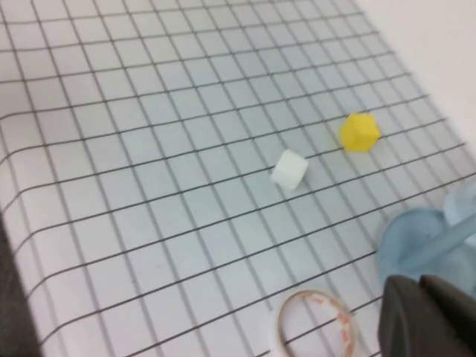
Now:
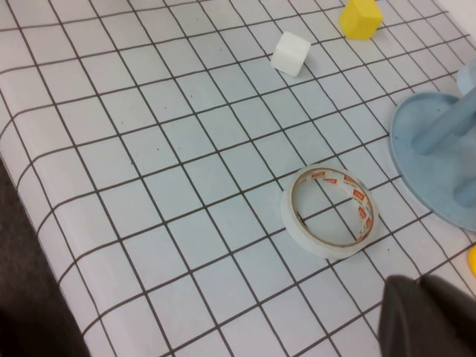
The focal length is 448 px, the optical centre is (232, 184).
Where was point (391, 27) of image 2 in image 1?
[389, 137]
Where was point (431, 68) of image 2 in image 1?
[425, 180]
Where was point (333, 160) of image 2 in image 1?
[322, 278]
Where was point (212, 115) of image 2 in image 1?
[212, 231]
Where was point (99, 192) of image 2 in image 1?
[101, 312]
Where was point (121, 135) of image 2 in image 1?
[127, 252]
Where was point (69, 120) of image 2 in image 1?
[81, 237]
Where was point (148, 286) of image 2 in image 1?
out of view
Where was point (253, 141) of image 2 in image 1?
[248, 258]
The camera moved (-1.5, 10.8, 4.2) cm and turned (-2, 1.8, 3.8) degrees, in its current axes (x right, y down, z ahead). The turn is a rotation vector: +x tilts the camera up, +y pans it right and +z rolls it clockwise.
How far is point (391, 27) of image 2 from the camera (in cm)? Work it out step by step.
Match in image 1: (389, 137)
Lens distortion: small
Corrected for the turn = (389, 137) rotated by (2, -1.8, -3.8) degrees = (370, 112)
Parallax in y = 112 - 27 = 85 px
Pixels from centre = 112 - 184 = -72 px
Depth = (focal length * move down - pixels from centre * move ahead) / parallax = (448 * 10.8 - (-72) * 4.2) / 85 = (4838.4 - (-302.4)) / 85 = 5140.8 / 85 = 60.5 cm
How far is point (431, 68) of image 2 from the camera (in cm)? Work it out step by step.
Match in image 1: (425, 180)
Lens distortion: small
Corrected for the turn = (425, 180) rotated by (2, -1.8, -3.8) degrees = (408, 152)
Parallax in y = 152 - 68 = 84 px
Pixels from centre = 152 - 184 = -32 px
Depth = (focal length * move down - pixels from centre * move ahead) / parallax = (448 * 10.8 - (-32) * 4.2) / 84 = (4838.4 - (-134.4)) / 84 = 4972.8 / 84 = 59.2 cm
